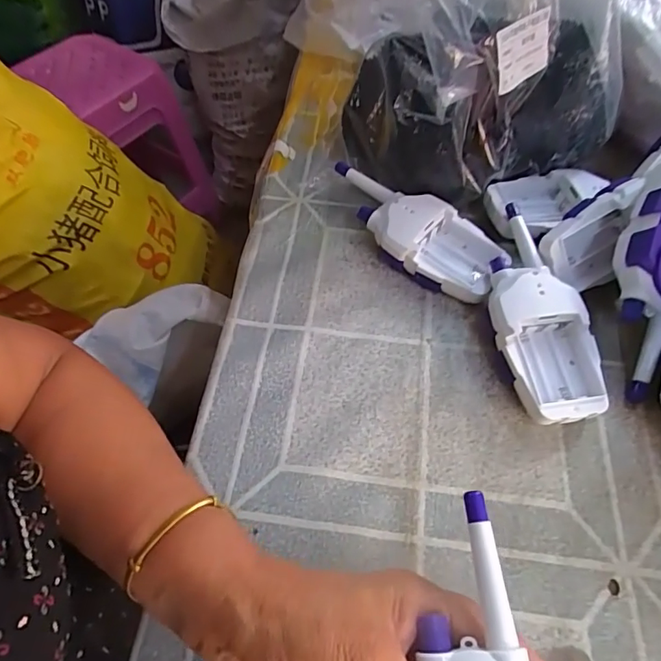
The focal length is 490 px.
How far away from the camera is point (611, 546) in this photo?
0.28 metres

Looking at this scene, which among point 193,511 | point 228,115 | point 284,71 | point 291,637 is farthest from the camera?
point 228,115

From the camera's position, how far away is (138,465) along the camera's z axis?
0.872 feet

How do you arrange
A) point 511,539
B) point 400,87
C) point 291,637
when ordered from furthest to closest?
point 400,87 > point 511,539 > point 291,637

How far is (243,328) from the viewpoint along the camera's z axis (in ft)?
1.21

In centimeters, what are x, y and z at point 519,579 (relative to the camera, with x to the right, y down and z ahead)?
(10.6, 14.0, 27.5)

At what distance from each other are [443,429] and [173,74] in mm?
1270

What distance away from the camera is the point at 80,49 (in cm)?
95.4

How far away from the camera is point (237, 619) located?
205 mm

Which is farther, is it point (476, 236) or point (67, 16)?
point (67, 16)

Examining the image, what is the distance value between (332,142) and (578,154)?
217 mm

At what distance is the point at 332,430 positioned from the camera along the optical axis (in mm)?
322

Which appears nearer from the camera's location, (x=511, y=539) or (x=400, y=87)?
(x=511, y=539)

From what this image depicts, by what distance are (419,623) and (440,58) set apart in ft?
1.14

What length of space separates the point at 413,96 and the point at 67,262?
0.57 meters

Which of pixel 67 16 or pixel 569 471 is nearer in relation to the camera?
pixel 569 471

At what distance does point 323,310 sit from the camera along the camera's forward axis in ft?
1.23

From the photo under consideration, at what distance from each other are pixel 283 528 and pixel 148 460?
0.09 m

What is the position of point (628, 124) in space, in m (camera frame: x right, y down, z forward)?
(0.259, -0.179, 0.426)

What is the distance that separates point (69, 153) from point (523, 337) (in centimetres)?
65.8

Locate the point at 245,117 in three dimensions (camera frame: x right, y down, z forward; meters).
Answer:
(-0.205, -0.515, 1.186)

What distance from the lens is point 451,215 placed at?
1.246 feet

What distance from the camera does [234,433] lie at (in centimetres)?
32.1
